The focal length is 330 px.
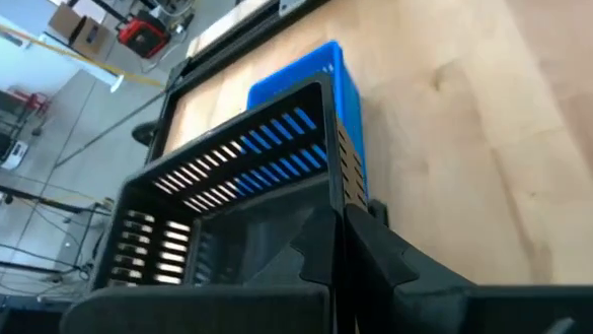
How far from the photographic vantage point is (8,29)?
4.54 meters

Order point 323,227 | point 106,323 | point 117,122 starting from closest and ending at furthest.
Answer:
1. point 106,323
2. point 323,227
3. point 117,122

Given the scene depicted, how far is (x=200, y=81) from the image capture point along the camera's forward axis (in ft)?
1.98

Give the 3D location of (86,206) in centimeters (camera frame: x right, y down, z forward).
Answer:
(-180.5, 34.0, 287.5)

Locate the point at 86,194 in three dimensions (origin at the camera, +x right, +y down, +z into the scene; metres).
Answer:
(-2.055, 0.268, 3.272)

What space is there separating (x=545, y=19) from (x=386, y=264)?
28.5cm

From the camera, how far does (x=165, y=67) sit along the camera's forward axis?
352.8cm

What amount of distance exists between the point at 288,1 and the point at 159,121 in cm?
30.6

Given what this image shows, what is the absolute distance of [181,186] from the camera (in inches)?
7.85

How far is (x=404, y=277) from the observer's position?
0.197 ft

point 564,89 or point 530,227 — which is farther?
point 564,89

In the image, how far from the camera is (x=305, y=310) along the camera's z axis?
3.6 cm

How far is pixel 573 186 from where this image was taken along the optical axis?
0.626ft

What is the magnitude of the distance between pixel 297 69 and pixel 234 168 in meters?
0.17

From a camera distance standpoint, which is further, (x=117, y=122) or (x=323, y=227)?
(x=117, y=122)

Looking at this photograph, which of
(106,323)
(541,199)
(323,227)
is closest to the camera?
(106,323)

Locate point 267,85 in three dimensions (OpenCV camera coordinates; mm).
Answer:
(-30, -84, 343)

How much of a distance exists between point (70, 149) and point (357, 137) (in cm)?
512.1

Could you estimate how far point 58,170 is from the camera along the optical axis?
4341 mm

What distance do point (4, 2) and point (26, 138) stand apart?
203.7 centimetres

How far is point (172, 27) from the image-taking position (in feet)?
12.89

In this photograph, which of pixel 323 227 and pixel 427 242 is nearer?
pixel 323 227

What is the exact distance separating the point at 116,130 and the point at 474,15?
393.1cm
